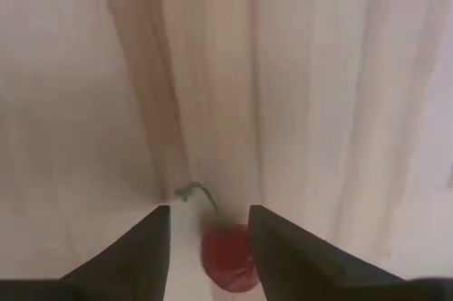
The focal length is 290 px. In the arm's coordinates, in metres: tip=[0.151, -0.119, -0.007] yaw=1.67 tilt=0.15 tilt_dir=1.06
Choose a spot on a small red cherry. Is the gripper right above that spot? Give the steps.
Small red cherry: at (227, 258)
Where the gripper would land: (209, 199)
Offset right in the image ≈ 0.004 m
Offset up in the image ≈ -0.016 m
Image right, in the arm's axes = (cos(yaw), sin(yaw)) = (cos(1.67), sin(1.67)) = (-0.099, 0.995)
Image up, in the arm's axes = (-sin(yaw), cos(yaw)) = (-0.995, -0.099)
Move = offset right × image right + offset up × image up = 0.004 × (-0.099, 0.995) + (-0.016) × (-0.995, -0.099) = (0.016, 0.006) m
New position = tip + move = (0.151, -0.119) + (0.016, 0.006) = (0.167, -0.113) m
Distance to move = √(0.016² + 0.006²) = 0.017 m
Lined up (within 0.02 m)? 0.017 < 0.02, so yes
